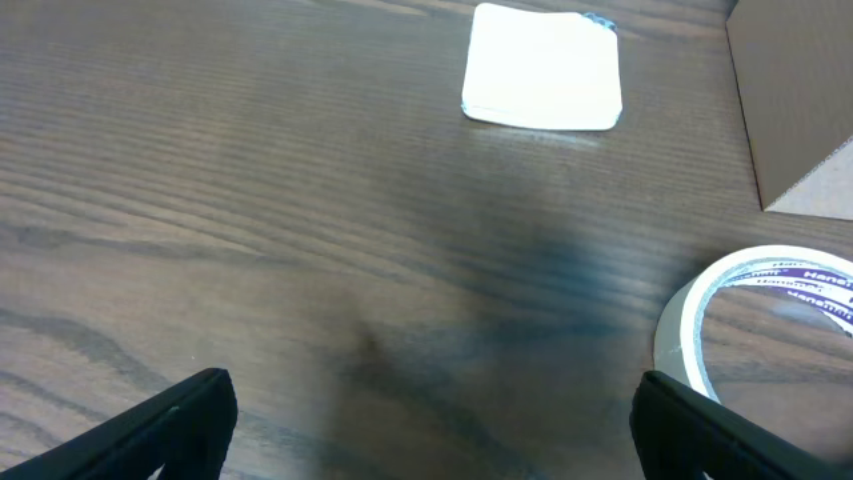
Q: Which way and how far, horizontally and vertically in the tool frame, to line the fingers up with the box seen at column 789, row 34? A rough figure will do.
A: 16 cm to the right, then 7 cm up
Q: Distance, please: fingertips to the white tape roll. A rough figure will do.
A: 16 cm
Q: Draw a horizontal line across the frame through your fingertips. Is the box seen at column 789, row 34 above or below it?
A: above
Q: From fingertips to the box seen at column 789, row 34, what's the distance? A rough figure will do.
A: 23 cm
